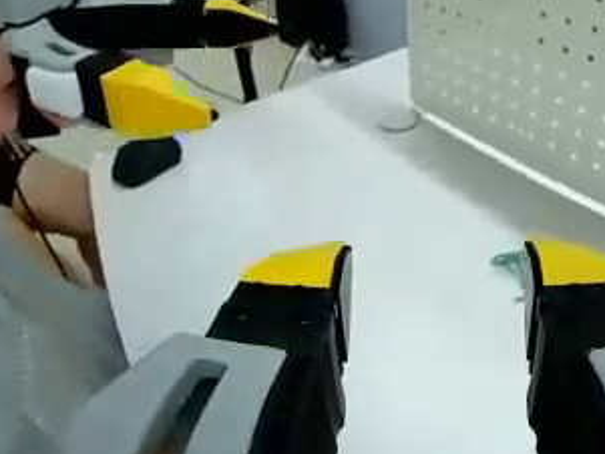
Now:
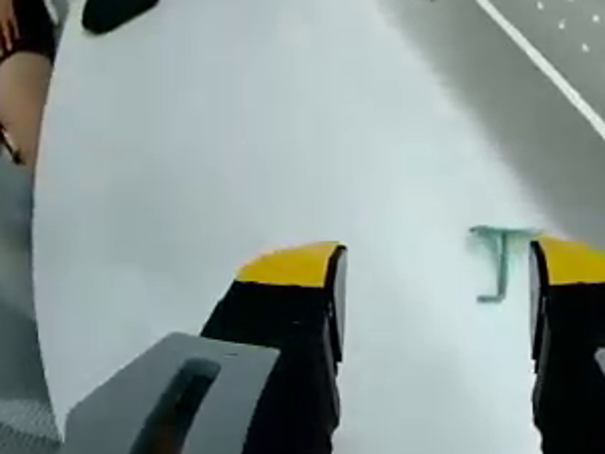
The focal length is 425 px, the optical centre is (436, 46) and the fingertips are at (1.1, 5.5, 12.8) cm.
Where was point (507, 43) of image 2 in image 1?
[473, 151]
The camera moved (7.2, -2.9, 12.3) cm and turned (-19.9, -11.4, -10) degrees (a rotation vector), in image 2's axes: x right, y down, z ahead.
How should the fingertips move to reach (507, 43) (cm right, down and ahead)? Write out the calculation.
Match in image 1: (473, 151)
Lens distortion: small
With the camera's turn undone = (473, 151) rotated by (19.9, 11.4, 10) degrees = (553, 15)
Disparity in x = 553 − 507 = 46 px
Pixels from centre = 553 − 436 = 117 px
Depth = (focal length × move right − pixels from centre × move ahead) / disparity = (425 × 7.2 − 117 × 12.3) / 46 = (3060 − 1439.1) / 46 = 1620.9 / 46 = 35.2 cm
Right of the camera = (x − centre x) × depth / focal length = (507 − 436) × 35.2 / 425 = 5.9 cm
Down from the camera = (y − centre y) × depth / focal length = (43 − 46) × 35.2 / 425 = -0.2 cm
Offset = (right, down, depth) − fingertips = (5.9, -0.2, 35.2) − (1.1, 5.5, 12.8) = (4.8, -5.7, 22.4) cm
Is that point where the fingertips would close? no
